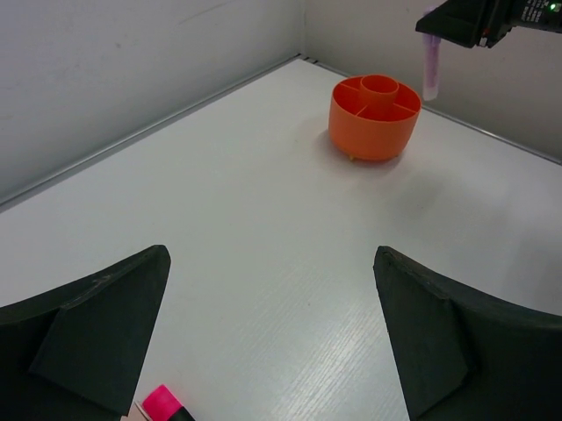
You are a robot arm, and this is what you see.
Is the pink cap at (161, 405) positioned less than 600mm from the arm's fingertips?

Yes.

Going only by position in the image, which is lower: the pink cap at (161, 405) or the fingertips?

The pink cap at (161, 405).

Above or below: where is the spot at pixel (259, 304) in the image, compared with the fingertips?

Below.

